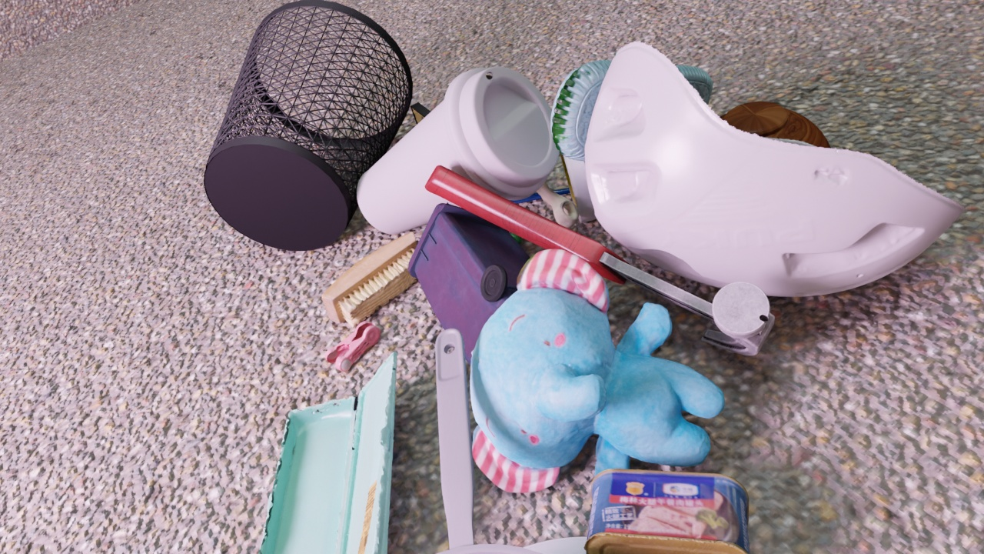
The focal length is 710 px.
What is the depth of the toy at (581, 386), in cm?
49.4
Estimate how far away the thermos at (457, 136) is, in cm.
73.3
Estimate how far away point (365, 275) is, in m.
0.70
